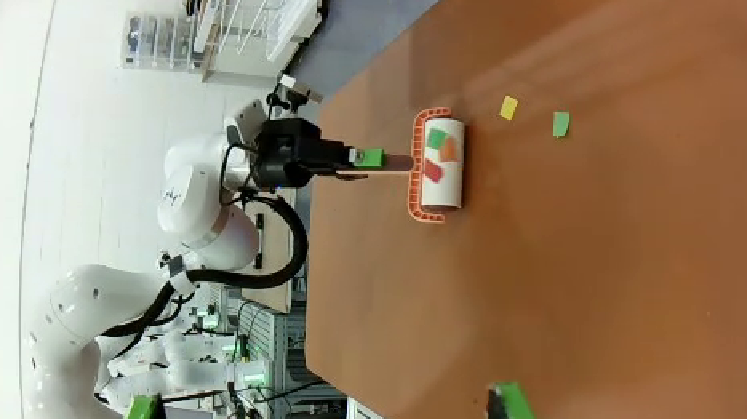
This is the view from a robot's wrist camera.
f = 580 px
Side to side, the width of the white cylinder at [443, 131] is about 48 mm.
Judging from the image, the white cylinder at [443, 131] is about 110 mm long.
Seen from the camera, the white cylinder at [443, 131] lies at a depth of 658 mm.
